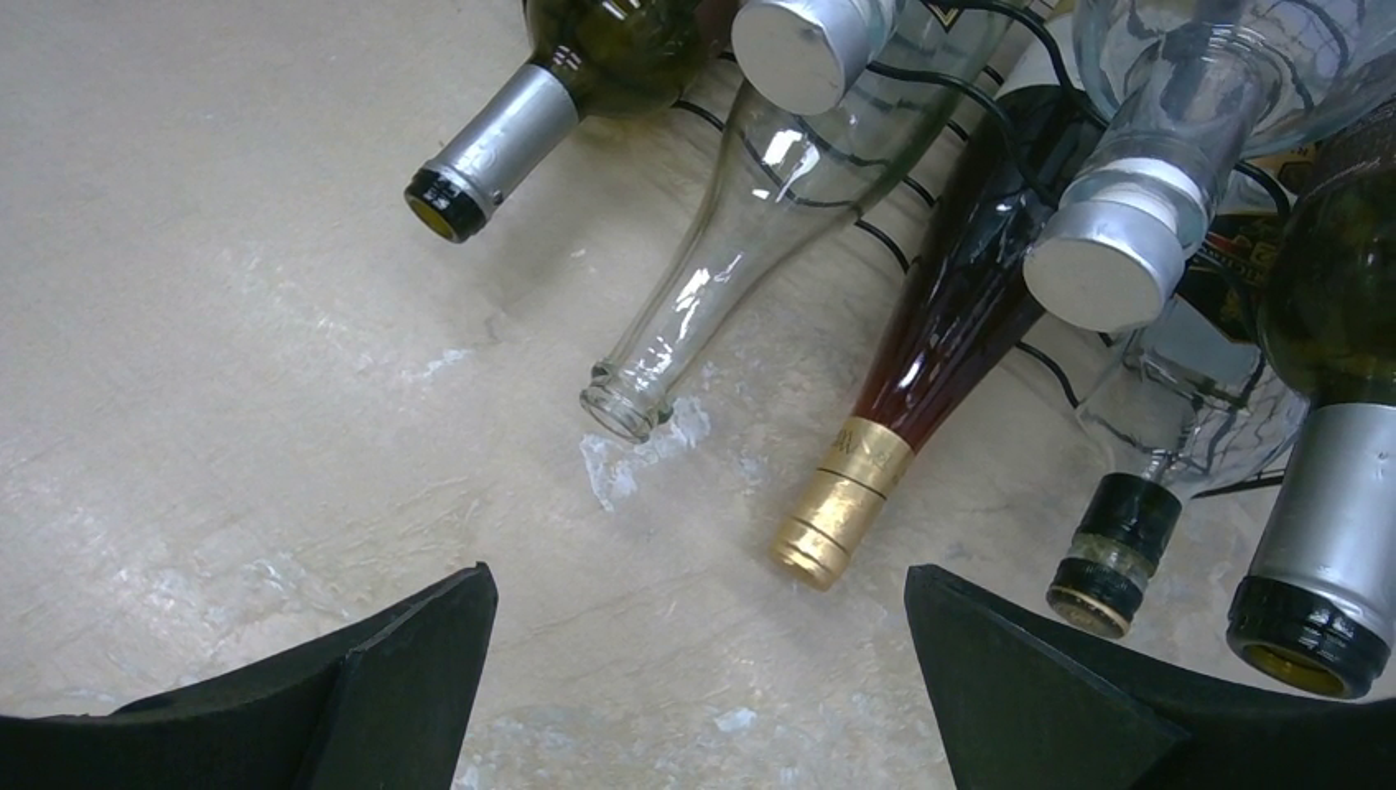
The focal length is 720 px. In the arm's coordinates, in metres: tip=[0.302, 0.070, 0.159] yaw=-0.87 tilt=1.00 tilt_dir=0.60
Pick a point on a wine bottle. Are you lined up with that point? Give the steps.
Wine bottle: pixel (967, 313)
Going straight down, the gripper lands at: (644, 586)
Offset right in the image: about 0.119 m
Offset up in the image: about 0.100 m
Image right, in the arm's axes = (cos(yaw), sin(yaw)) = (cos(-0.87), sin(-0.87)) = (0.645, -0.764)
Image up, in the arm's axes = (-sin(yaw), cos(yaw)) = (0.764, 0.645)
Move = offset right * image right + offset up * image up = 0.119 * (0.645, -0.764) + 0.100 * (0.764, 0.645) = (0.153, -0.026) m
Goal = tip + move = (0.302, 0.070) + (0.153, -0.026) = (0.455, 0.044) m
Distance to move = sqrt(0.153^2 + (-0.026)^2) = 0.155 m
Lined up (within 0.02 m)? 0.155 >= 0.02, so no
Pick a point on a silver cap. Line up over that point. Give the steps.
Silver cap: pixel (802, 45)
Going straight down, the gripper lands at: (644, 586)
Offset right in the image: about 0.023 m
Offset up in the image: about 0.122 m
Image right, in the arm's axes = (cos(yaw), sin(yaw)) = (cos(-0.87), sin(-0.87)) = (0.645, -0.764)
Image up, in the arm's axes = (-sin(yaw), cos(yaw)) = (0.764, 0.645)
Move = offset right * image right + offset up * image up = 0.023 * (0.645, -0.764) + 0.122 * (0.764, 0.645) = (0.108, 0.061) m
Goal = tip + move = (0.302, 0.070) + (0.108, 0.061) = (0.410, 0.131) m
Distance to move = sqrt(0.108^2 + 0.061^2) = 0.124 m
Lined up to begin with (within 0.02 m)? 0.124 >= 0.02, so no
